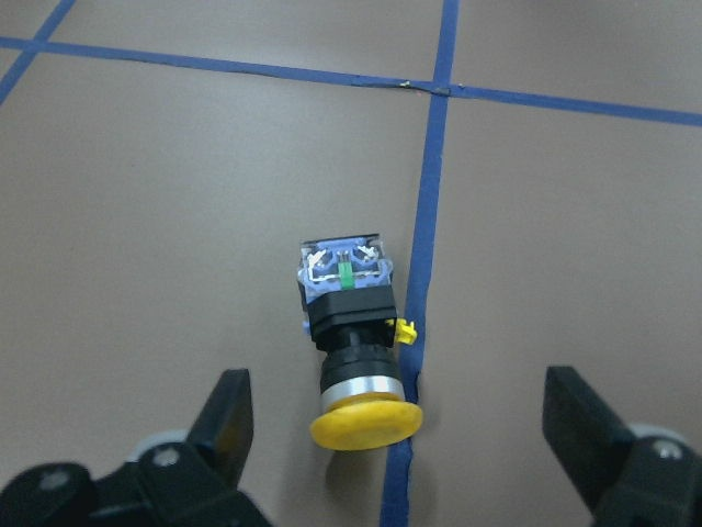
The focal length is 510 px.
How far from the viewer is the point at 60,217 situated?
244 mm

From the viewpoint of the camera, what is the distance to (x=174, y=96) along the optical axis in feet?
0.94

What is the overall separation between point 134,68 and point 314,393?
222 millimetres

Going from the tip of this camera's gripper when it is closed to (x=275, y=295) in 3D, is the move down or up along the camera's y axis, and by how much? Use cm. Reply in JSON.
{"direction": "up", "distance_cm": 2.4}

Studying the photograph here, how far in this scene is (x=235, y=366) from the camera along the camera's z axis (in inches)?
8.20

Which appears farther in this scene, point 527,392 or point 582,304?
point 582,304

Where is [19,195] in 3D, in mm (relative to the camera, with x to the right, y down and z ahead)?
(-167, -32, 251)

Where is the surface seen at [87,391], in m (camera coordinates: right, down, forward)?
(-0.108, 0.051, 0.202)

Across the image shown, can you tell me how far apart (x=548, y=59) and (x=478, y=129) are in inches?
2.97

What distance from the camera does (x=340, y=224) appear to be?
0.24 metres

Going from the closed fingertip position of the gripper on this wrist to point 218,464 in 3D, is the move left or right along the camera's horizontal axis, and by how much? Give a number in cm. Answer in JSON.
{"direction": "left", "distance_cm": 4.3}

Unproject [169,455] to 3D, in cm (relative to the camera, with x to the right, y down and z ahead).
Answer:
(-3.8, 3.9, 10.3)

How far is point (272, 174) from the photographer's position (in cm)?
25.9

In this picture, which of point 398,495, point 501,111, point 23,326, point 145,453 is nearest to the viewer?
point 145,453

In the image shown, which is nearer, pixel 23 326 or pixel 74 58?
pixel 23 326

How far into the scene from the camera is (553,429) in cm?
13.8

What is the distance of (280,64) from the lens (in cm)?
30.2

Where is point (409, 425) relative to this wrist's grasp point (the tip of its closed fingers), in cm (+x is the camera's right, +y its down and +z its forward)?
(0.5, 1.7, 1.4)

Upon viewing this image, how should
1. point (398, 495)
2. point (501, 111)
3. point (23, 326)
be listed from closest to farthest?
point (398, 495)
point (23, 326)
point (501, 111)

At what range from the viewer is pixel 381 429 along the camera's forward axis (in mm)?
172

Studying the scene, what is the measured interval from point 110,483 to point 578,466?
0.10 m

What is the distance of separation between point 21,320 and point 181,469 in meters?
0.16

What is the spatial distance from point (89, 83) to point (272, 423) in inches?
8.83

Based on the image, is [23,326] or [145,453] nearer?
[145,453]

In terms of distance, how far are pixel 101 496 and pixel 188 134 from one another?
0.694ft

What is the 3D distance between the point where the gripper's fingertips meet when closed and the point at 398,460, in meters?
0.05

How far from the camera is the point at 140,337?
214 mm
